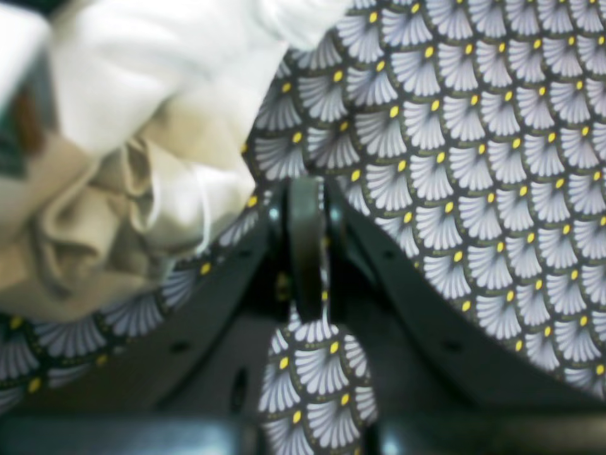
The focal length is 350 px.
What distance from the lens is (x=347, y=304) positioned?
0.094 metres

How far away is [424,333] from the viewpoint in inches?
2.35

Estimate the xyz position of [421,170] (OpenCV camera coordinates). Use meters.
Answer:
(0.064, -0.031, 0.184)

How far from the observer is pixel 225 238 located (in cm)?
16.6

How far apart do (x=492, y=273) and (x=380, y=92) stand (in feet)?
0.391

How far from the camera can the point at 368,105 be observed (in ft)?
0.586

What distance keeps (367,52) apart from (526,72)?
10.1 centimetres

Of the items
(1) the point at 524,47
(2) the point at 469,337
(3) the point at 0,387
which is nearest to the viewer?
(2) the point at 469,337

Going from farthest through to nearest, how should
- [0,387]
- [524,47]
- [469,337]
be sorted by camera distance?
[524,47] → [0,387] → [469,337]

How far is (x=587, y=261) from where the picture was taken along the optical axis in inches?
8.04

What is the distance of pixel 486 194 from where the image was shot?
192mm

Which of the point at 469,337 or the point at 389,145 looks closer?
the point at 469,337

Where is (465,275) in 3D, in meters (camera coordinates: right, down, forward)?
(0.091, 0.027, 0.189)

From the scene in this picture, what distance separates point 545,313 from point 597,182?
0.089 meters

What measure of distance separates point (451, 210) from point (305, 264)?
12.7 cm

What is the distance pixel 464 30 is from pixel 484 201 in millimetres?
97

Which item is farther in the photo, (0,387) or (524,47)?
(524,47)

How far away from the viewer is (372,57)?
18.0cm

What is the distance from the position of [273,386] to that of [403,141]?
0.142 meters

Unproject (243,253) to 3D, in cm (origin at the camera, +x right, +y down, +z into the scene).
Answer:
(-1.4, 0.6, 8.5)

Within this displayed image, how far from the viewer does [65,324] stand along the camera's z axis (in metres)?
0.155

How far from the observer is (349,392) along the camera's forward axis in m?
0.179

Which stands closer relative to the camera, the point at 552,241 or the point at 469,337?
the point at 469,337
